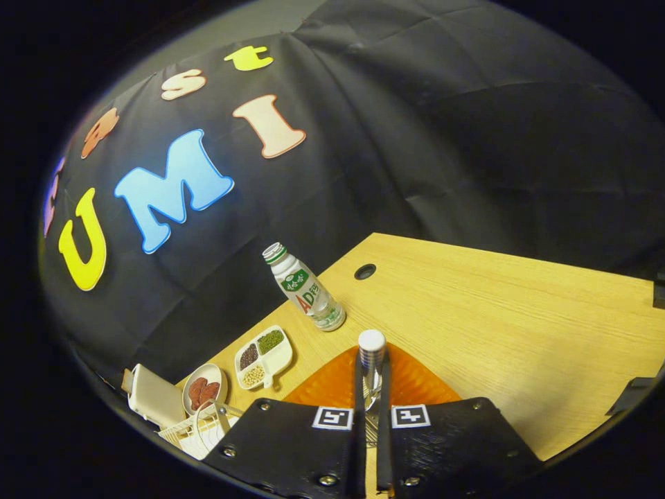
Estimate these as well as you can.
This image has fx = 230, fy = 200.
Measured from the camera, the closer of the spot at pixel (287, 214) and the spot at pixel (526, 286) is the spot at pixel (526, 286).
Measured from the camera, the closer of the spot at pixel (554, 332) and the spot at pixel (371, 89) is the spot at pixel (554, 332).
Measured from the camera, the closer of the spot at pixel (303, 342) and the spot at pixel (294, 148) is the spot at pixel (303, 342).
The vector from the spot at pixel (371, 89) to the spot at pixel (554, 332) has a length of 90.8 cm.
The segment joining the spot at pixel (287, 214) and the spot at pixel (526, 286) has a length of 64.5 cm.
